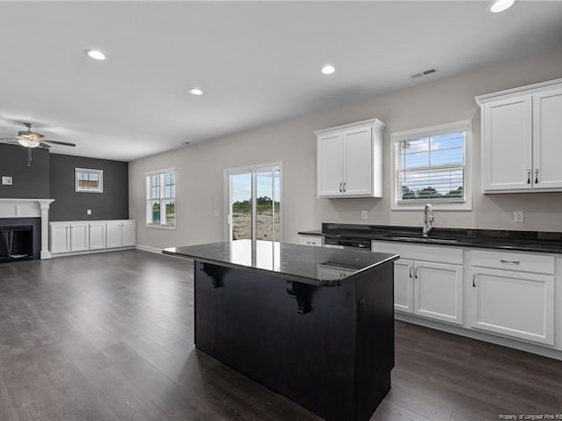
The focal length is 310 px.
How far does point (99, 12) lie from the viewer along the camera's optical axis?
2368mm

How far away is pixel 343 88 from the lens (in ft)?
12.4

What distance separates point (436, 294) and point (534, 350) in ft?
2.77

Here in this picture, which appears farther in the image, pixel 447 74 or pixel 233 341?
pixel 447 74

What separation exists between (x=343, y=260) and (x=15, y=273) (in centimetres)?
663

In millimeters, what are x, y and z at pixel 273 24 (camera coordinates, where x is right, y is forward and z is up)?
(-58, 2501, 1527)

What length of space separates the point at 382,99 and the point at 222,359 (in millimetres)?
3543

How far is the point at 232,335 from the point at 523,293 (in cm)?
244

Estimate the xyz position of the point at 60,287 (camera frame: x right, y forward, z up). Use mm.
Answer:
(-3364, 4764, -1174)

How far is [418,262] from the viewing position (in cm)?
308

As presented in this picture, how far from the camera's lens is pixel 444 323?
2992 mm

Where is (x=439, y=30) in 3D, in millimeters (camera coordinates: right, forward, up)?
(1350, 2554, 1533)

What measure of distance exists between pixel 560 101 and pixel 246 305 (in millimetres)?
3117

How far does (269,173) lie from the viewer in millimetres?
5402

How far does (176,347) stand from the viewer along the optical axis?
273 cm

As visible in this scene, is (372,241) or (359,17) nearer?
(359,17)

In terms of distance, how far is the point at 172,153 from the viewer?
7606 millimetres

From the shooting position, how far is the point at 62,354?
8.60ft

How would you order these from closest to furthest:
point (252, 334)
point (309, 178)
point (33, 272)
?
point (252, 334)
point (309, 178)
point (33, 272)

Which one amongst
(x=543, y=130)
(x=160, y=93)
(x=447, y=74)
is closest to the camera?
(x=543, y=130)

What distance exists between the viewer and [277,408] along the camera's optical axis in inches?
74.7

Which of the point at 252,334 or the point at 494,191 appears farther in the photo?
the point at 494,191

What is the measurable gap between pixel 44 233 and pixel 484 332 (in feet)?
28.4
